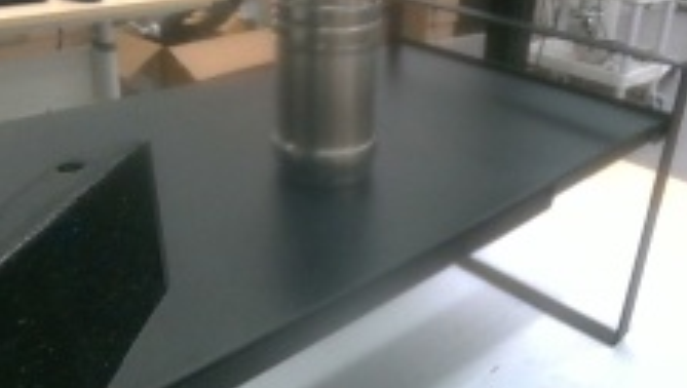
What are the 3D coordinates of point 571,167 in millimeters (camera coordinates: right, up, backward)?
(102, 12, -292)

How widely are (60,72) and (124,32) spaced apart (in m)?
0.693

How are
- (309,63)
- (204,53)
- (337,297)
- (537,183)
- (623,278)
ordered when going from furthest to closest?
1. (204,53)
2. (623,278)
3. (537,183)
4. (309,63)
5. (337,297)

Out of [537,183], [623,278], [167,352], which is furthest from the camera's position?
[623,278]

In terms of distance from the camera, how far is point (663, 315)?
439mm

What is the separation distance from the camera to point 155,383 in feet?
0.555

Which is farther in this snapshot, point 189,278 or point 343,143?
point 343,143

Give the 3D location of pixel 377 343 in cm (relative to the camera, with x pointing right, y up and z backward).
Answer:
(2.1, -8.9, -40.9)

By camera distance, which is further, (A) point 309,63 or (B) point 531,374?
(B) point 531,374

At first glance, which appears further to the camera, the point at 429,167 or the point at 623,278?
the point at 623,278

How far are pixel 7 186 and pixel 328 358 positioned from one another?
0.205 meters

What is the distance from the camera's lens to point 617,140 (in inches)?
12.80

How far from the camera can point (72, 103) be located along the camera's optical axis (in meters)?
1.795

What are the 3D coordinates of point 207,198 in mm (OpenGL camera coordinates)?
(-50, -1, -255)

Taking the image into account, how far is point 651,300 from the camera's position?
454 millimetres

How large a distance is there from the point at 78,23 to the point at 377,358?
1.111 m

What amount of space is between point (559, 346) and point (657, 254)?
154mm

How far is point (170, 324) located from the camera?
7.45 inches

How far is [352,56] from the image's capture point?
24.5 centimetres

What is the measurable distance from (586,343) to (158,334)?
1.010 feet

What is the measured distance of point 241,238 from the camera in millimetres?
230

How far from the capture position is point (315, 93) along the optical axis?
0.249 metres

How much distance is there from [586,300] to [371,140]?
0.843 ft
